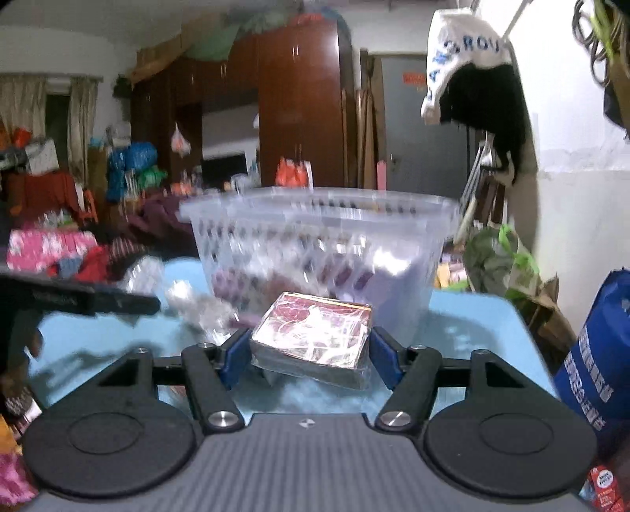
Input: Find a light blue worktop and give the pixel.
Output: (472, 326)
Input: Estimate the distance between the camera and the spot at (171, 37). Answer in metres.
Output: 2.47 m
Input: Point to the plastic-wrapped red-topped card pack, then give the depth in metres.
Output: (315, 338), 0.13 m
